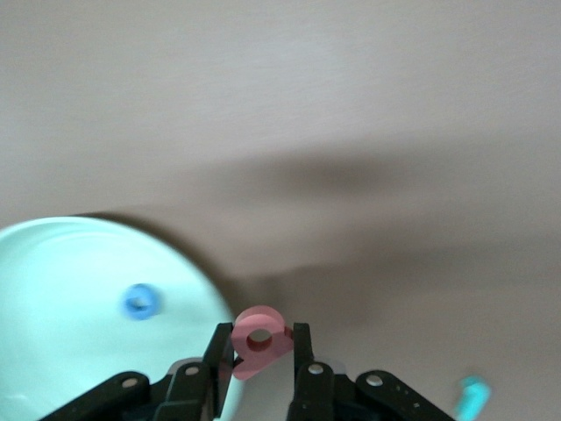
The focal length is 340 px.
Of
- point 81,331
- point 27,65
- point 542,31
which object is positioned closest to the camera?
point 542,31

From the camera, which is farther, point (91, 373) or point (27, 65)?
point (91, 373)

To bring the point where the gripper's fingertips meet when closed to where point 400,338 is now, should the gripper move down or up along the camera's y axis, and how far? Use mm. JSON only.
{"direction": "down", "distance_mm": 24}

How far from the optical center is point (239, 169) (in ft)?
0.694

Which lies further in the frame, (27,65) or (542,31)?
(27,65)

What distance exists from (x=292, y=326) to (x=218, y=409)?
0.113 m

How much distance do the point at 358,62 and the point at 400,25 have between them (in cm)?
2.9

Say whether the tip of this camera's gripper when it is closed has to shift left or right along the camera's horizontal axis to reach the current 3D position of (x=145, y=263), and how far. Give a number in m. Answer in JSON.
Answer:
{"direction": "left", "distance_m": 0.079}

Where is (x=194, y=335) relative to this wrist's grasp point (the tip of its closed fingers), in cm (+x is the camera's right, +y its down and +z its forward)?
(-5.1, 2.1, 6.8)

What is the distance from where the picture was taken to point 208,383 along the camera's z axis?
111 mm

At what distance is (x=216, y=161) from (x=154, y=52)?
0.072 metres

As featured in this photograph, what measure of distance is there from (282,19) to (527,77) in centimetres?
14.0

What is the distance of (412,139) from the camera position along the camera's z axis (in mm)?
200

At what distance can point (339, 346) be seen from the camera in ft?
0.785

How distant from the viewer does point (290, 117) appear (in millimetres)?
202

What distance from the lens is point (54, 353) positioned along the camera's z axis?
0.247m

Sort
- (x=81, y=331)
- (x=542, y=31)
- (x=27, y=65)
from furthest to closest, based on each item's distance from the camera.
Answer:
(x=81, y=331) → (x=27, y=65) → (x=542, y=31)

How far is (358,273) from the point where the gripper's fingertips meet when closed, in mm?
88

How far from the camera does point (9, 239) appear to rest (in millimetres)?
209

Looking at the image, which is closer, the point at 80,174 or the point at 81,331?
the point at 80,174

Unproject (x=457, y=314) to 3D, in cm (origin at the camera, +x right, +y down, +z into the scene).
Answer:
(11.7, 6.7, 22.7)

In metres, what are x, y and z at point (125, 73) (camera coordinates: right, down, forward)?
(-0.094, -0.084, 0.201)

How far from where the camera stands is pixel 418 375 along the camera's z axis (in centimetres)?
24.2

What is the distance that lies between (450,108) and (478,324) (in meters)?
0.145

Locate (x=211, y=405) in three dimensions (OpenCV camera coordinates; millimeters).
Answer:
(-25, 68, 119)

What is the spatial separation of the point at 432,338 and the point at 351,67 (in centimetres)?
18.5

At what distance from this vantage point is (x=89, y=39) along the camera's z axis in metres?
0.197
